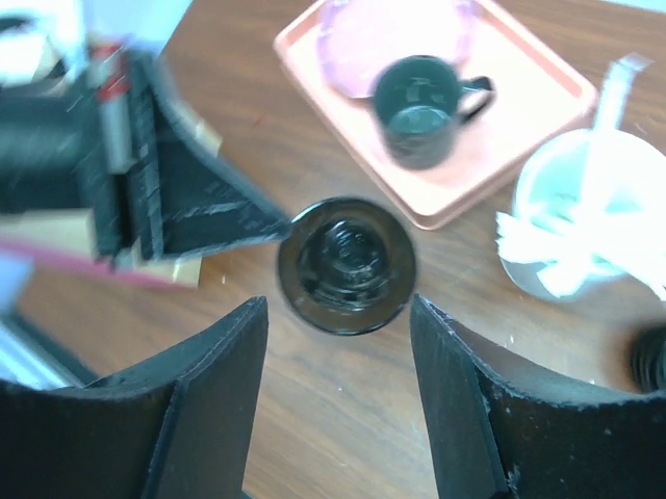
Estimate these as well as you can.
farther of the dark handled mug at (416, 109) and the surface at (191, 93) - The surface at (191, 93).
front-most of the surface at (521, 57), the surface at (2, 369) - The surface at (521, 57).
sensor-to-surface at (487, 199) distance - 46.2 centimetres.
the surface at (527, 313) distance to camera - 42.4 centimetres.
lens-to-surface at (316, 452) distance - 45.0 centimetres.
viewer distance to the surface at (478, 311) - 43.8 centimetres.
